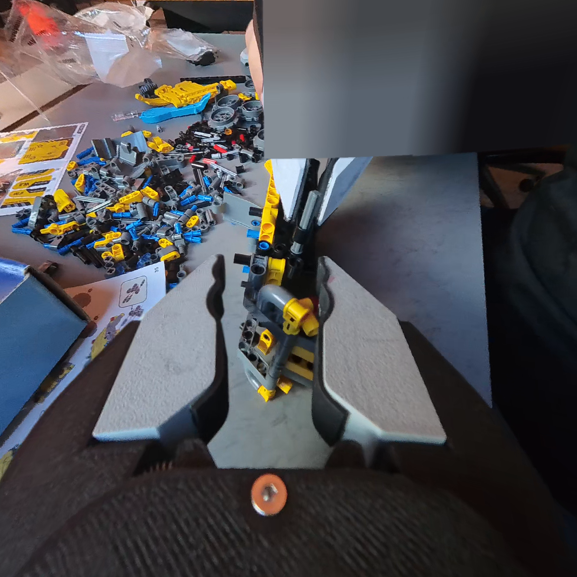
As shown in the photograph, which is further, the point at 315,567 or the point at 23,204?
the point at 23,204

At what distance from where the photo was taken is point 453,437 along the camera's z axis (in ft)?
0.211

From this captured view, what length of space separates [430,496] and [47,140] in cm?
51.6

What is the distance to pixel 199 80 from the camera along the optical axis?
0.450 m

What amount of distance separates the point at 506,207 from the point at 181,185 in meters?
1.200

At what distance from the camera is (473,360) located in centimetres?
19.1

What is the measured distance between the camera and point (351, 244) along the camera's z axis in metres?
0.251

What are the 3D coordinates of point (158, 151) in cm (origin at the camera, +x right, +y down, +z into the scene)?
(-15.4, -16.2, 34.1)

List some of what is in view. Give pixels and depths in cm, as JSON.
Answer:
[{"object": "sticker sheet", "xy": [5, 173], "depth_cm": 32.6}, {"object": "instruction booklet", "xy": [132, 296], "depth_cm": 21.5}, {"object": "grey table", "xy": [397, 238], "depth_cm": 25.3}]

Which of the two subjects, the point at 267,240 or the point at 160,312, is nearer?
the point at 160,312

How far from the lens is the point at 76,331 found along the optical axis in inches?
7.44

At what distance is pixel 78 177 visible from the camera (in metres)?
0.311

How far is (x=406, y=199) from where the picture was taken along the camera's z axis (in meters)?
0.282

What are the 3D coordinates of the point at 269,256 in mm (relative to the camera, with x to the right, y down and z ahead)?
(-9, -15, 137)

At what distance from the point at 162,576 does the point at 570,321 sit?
0.278 metres

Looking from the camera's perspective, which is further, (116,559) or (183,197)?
(183,197)

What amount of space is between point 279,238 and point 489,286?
9.43 inches

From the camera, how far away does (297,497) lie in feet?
0.165
